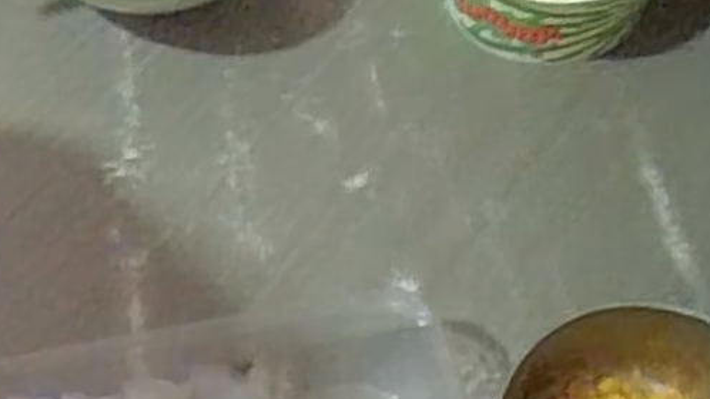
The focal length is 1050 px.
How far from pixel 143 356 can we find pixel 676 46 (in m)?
0.261

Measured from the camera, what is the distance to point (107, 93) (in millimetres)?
447

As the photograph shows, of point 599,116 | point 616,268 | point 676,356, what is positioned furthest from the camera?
point 599,116

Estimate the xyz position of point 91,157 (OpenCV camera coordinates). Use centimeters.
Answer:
(-10.6, -1.7, 43.0)

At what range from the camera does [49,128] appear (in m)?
0.437

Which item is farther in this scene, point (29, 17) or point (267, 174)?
point (29, 17)

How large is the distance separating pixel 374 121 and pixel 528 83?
69mm

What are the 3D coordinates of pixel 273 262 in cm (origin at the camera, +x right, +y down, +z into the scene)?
(-3.1, 2.4, 40.2)

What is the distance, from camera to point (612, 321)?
1.114 feet

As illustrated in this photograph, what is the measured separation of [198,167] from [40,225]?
0.210ft

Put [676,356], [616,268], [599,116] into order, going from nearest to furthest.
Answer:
1. [676,356]
2. [616,268]
3. [599,116]

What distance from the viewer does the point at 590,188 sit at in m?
0.415

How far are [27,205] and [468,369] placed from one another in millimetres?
181

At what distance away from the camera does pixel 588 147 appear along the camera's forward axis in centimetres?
42.7

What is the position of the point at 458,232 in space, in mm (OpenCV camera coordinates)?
(40, 13, 407)

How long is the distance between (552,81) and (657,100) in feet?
0.147

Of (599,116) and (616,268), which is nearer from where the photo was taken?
(616,268)

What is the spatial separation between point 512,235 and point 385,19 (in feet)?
0.396

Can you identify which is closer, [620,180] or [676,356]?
[676,356]

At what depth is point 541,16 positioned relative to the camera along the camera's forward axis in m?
0.423

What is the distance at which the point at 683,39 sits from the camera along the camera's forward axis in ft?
1.486

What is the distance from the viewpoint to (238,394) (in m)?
0.356

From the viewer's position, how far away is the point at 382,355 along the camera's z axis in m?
0.379
